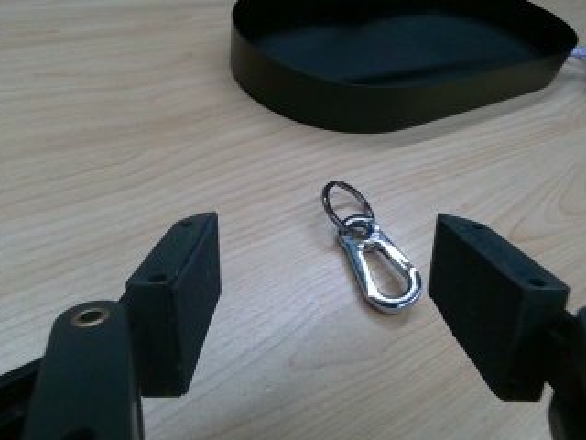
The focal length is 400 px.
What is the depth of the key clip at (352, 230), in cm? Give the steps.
Physical size ~ 6.3 cm
Endpoints: (323, 189), (407, 307)
Apparent size = sqrt((407 - 323)**2 + (307 - 189)**2) = 145 px
Depth = focal length * physical size / apparent size = 400 * 6.3 / 145 = 17.4 cm
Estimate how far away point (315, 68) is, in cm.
28.1
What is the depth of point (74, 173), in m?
0.188
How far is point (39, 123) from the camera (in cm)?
20.8
